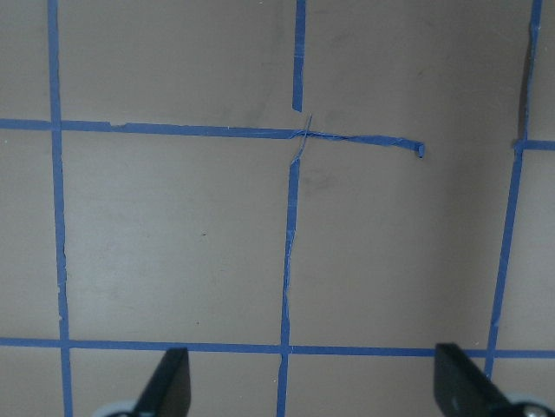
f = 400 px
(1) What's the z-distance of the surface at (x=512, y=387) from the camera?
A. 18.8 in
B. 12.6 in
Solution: A. 18.8 in
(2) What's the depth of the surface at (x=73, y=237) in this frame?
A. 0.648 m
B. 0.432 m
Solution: B. 0.432 m
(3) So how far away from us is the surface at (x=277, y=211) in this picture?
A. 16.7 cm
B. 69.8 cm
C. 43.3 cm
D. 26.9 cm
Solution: C. 43.3 cm
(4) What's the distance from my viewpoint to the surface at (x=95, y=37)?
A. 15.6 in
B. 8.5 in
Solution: A. 15.6 in
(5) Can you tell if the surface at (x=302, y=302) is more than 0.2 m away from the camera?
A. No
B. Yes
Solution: B. Yes
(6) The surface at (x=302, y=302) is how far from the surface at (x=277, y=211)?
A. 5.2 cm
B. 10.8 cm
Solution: B. 10.8 cm
